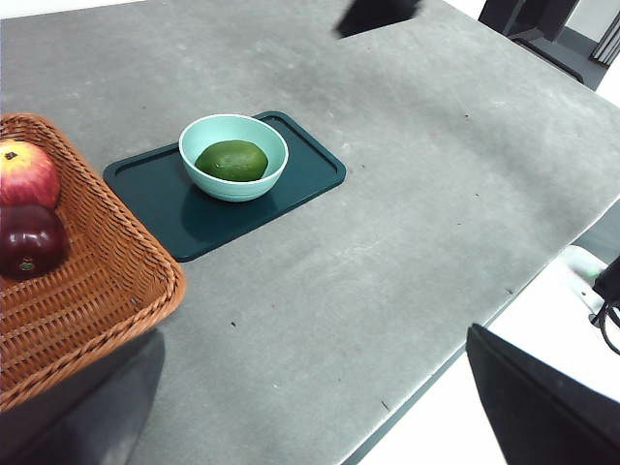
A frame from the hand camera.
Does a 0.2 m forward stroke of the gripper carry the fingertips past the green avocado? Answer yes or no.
no

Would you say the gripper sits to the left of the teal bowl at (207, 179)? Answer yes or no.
no

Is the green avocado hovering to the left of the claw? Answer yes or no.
yes

